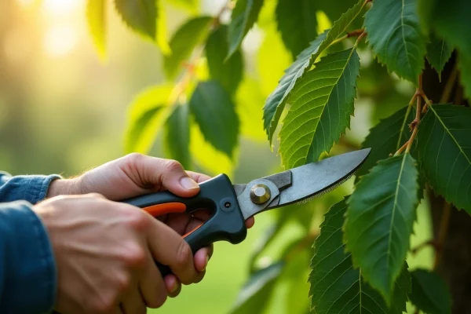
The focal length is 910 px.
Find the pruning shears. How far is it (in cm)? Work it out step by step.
Location: (250, 198)
Edge pixels: (128, 202), (366, 158)
Size in the image = √((366 - 128)² + (202 - 158)²) = 242 px
Physical size ≈ 20.2 cm
Depth = focal length · physical size / size in the image = 910 · 20.2 / 242 = 76.0 cm
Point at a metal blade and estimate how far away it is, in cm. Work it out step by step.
Location: (301, 181)
Edge pixels: (239, 203), (369, 153)
Size in the image = √((369 - 239)² + (203 - 153)²) = 139 px
Physical size ≈ 11.4 cm
Depth = focal length · physical size / size in the image = 910 · 11.4 / 139 = 74.6 cm
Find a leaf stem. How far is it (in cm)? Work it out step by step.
Location: (417, 115)
Edge pixels: (409, 152), (421, 74)
Size in the image = √((421 - 409)² + (152 - 74)²) = 79 px
Physical size ≈ 5.7 cm
Depth = focal length · physical size / size in the image = 910 · 5.7 / 79 = 65.7 cm
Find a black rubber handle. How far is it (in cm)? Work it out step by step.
Location: (210, 201)
Edge pixels: (122, 201), (243, 220)
Size in the image = √((243 - 122)² + (220 - 201)²) = 122 px
Physical size ≈ 10.2 cm
Depth = focal length · physical size / size in the image = 910 · 10.2 / 122 = 76.1 cm
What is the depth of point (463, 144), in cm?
64.5
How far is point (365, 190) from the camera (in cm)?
61.4
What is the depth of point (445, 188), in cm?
64.0
